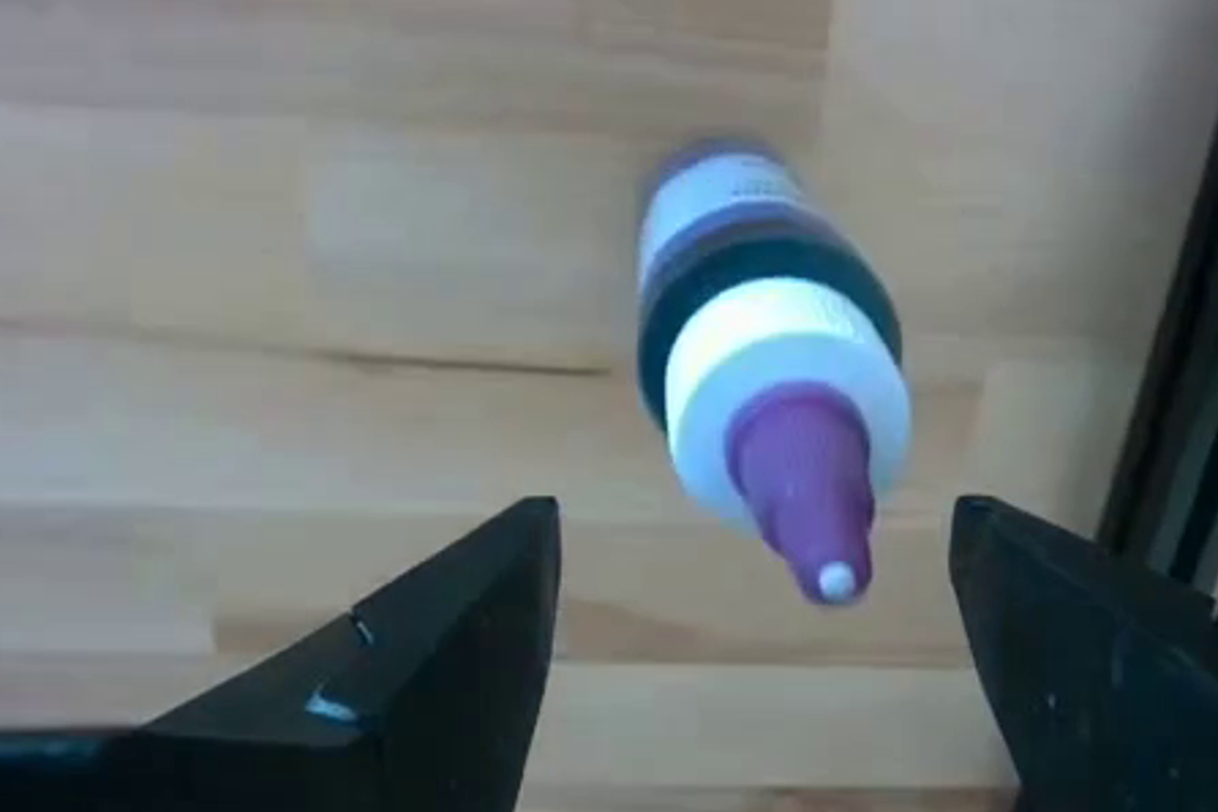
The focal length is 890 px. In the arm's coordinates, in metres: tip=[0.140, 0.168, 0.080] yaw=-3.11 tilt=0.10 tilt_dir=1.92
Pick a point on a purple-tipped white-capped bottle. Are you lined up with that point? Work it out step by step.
Purple-tipped white-capped bottle: pixel (761, 377)
Where the gripper would land: (730, 294)
Error right in the picture ≈ -0.003 m
Error up in the picture ≈ 0.025 m (measured parallel to the ground, though from here the point appears below the landing spot)
Picture right, in the arm's axes = (cos(yaw), sin(yaw)) = (cos(-3.11), sin(-3.11)) = (-1.000, -0.032)
Picture up, in the arm's axes = (-sin(yaw), cos(yaw)) = (0.032, -1.000)
Move = error right * picture right + error up * picture up = -0.003 * (-1.000, -0.032) + 0.025 * (0.032, -1.000) = (0.004, -0.025) m
Goal = tip + move = (0.140, 0.168) + (0.004, -0.025) = (0.144, 0.143) m
Length of the move = sqrt(0.004^2 + (-0.025)^2) = 0.025 m
Lined up (within 0.02 m)? 0.025 >= 0.02, so no
